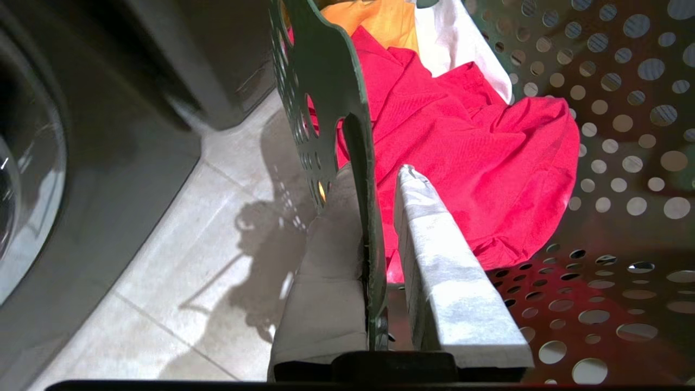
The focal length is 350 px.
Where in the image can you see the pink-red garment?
(467, 136)

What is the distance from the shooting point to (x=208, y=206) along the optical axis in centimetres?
60.8

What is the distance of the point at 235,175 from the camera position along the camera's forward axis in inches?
24.34

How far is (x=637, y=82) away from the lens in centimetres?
26.8

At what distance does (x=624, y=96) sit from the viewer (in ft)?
0.91

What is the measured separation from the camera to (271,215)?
0.61m

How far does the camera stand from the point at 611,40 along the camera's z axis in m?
0.28

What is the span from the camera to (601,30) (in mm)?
283
